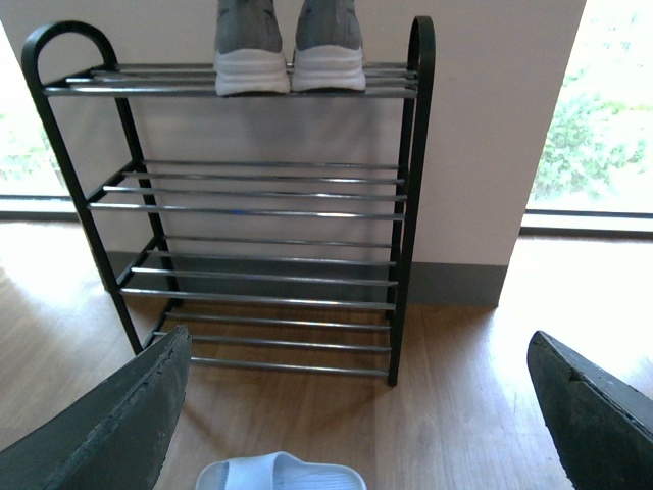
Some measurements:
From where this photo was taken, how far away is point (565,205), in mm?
1098mm

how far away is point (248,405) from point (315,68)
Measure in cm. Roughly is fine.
55cm

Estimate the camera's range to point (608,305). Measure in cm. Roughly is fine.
91cm

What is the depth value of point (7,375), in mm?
769mm

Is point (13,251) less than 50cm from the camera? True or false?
false

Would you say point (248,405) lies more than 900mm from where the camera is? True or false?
false

